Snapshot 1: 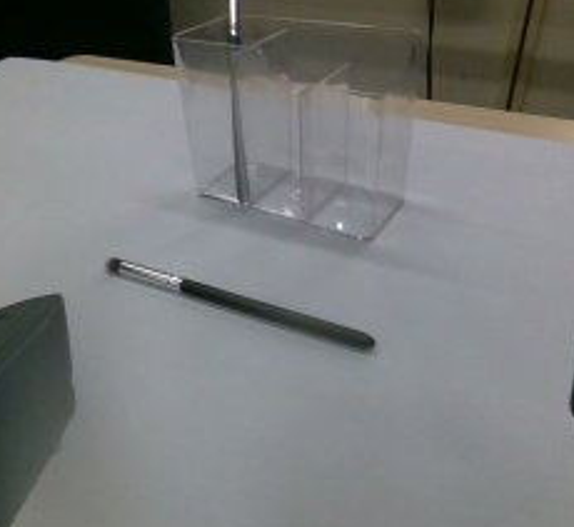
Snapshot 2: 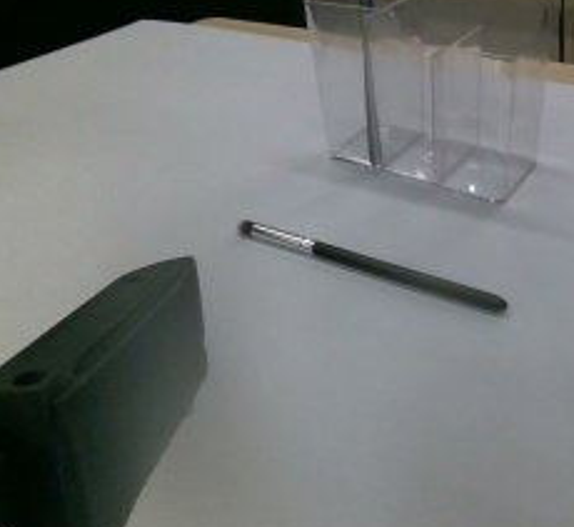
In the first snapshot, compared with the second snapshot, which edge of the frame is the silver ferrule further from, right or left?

right

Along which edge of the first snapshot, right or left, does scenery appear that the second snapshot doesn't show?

right

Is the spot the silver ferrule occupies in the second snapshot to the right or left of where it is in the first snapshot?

right

